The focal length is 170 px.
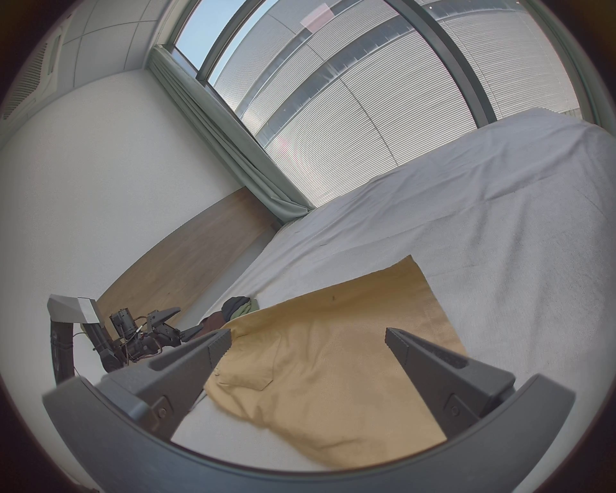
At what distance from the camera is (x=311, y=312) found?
279 millimetres

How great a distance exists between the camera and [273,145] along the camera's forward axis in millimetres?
1109

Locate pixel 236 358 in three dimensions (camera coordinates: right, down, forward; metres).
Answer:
(-0.151, 0.240, 0.303)

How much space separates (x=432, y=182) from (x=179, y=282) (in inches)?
48.12

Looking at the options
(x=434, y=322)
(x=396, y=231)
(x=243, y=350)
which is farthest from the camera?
(x=396, y=231)

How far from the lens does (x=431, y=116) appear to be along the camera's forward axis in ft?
2.119

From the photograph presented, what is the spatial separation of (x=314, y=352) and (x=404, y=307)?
0.483ft

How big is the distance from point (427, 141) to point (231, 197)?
1.378 m

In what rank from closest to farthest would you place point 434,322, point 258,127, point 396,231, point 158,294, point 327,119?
point 434,322, point 396,231, point 158,294, point 327,119, point 258,127

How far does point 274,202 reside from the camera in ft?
3.996

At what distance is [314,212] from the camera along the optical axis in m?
1.108

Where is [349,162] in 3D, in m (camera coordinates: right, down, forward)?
(0.281, -0.550, 0.997)

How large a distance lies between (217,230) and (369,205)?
948mm

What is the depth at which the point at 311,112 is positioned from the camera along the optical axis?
888 millimetres

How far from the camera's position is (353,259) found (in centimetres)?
39.3

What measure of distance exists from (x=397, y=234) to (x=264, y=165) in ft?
3.533

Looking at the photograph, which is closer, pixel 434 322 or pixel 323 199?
pixel 434 322

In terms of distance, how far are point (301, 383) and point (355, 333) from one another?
3.95 inches

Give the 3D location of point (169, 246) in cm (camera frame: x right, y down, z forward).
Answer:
(-80.0, -0.2, 79.7)

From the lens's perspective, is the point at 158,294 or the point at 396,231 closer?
the point at 396,231

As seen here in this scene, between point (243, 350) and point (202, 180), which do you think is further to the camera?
point (202, 180)

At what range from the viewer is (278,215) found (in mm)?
1295

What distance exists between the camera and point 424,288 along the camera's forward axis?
19.0 centimetres
